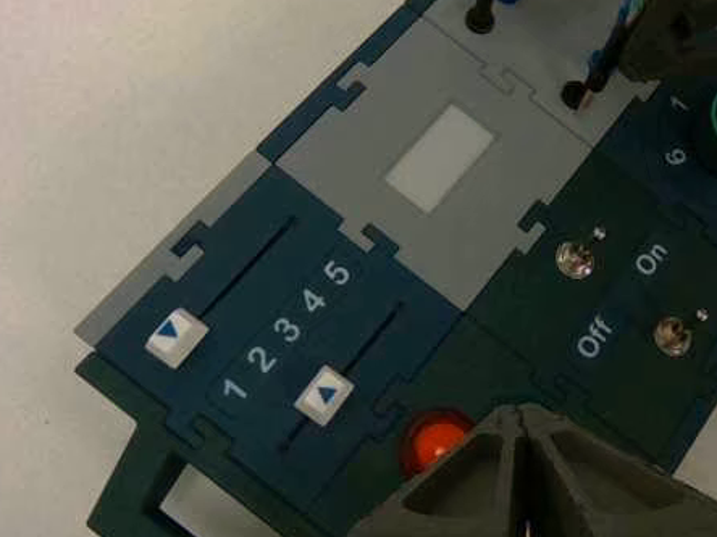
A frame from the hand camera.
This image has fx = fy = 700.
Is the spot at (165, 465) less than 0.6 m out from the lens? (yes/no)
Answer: yes
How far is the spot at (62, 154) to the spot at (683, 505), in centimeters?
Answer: 37.5
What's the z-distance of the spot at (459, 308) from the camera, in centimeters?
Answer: 28.4
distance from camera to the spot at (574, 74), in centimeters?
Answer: 31.9
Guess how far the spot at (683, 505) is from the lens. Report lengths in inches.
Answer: 3.2
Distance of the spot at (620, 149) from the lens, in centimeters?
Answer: 30.8
